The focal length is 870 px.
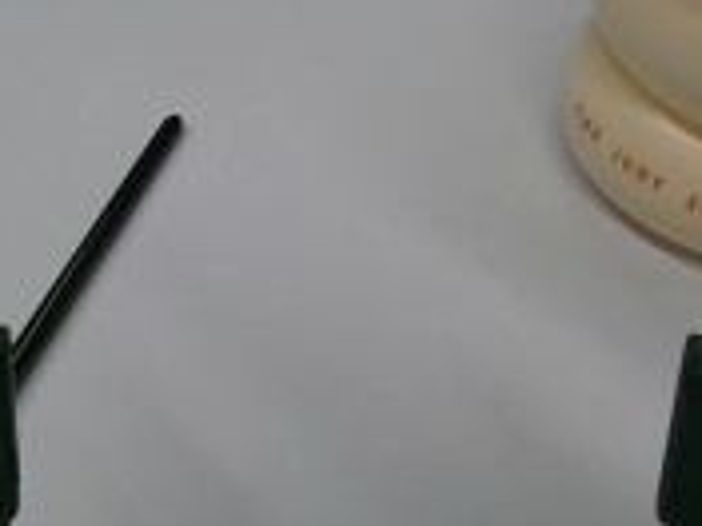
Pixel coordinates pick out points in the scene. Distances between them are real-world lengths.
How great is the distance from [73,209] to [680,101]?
0.467 ft

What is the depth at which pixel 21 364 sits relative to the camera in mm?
184

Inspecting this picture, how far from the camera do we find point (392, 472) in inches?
6.64

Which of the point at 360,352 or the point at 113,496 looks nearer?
the point at 113,496

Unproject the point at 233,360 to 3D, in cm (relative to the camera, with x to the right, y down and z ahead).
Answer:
(-2.6, 2.1, 18.6)

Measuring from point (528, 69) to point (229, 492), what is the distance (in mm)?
155

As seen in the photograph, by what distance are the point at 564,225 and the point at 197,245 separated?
0.290 ft

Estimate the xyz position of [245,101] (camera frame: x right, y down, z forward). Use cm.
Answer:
(-3.1, -4.6, 24.8)

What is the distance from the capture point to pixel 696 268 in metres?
0.206

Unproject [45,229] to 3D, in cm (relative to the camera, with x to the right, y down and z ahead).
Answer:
(-7.7, -0.9, 21.3)

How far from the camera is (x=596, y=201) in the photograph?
221mm

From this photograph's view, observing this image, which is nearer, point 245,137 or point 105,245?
point 105,245

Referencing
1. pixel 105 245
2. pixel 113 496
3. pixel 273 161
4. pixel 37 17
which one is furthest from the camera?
pixel 37 17

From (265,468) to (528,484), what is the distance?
50mm

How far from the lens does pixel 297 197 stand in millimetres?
221

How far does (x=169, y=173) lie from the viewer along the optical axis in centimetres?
22.8

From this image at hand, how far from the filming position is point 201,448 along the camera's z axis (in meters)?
0.171

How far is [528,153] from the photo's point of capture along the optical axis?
0.764 feet

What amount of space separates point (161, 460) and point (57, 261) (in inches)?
2.52

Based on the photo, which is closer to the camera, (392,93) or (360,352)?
(360,352)

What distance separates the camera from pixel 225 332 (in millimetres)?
191

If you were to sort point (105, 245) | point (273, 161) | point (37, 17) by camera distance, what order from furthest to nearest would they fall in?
point (37, 17) > point (273, 161) > point (105, 245)
